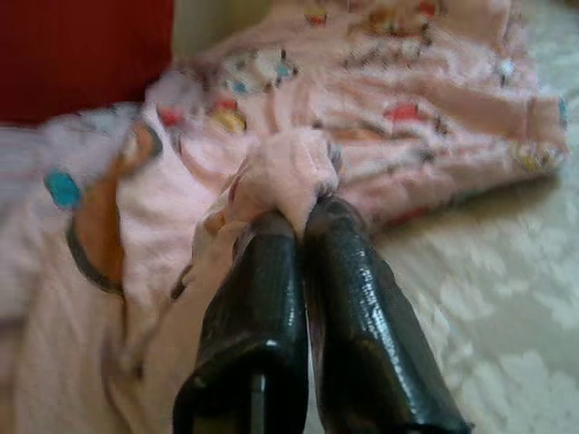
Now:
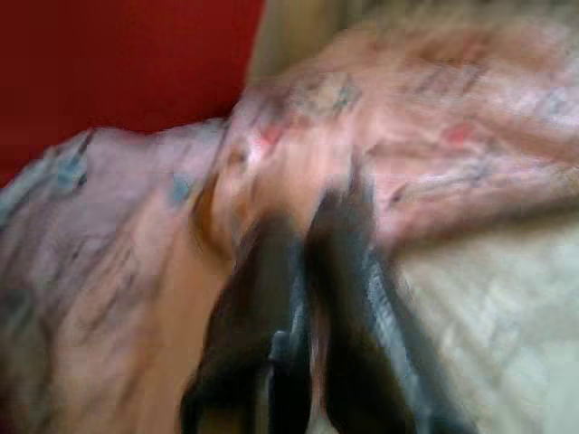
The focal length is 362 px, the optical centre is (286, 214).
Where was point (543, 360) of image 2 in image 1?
[528, 406]
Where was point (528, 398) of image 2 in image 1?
out of view
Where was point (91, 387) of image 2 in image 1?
out of view
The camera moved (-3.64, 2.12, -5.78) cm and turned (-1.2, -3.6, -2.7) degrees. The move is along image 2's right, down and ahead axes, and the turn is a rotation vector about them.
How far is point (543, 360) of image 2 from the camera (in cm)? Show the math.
Same point in image 1: (528, 406)
Lens distortion: small
With the camera's turn undone = (528, 406) rotated by (1.2, 3.6, 2.7) degrees = (550, 417)
Parallax in y = 417 - 360 = 57 px
Pixels from centre = 417 - 214 = 203 px
Depth = (focal length * move down - pixels from centre * move ahead) / parallax = (362 * 2.12 - 203 * (-5.78)) / 57 = (767.44 - (-1173.34)) / 57 = 1940.78 / 57 = 34.0 cm
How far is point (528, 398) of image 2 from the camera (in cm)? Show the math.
Same point in image 1: out of view, so can't triangulate
Estimated depth: about 32.2 cm
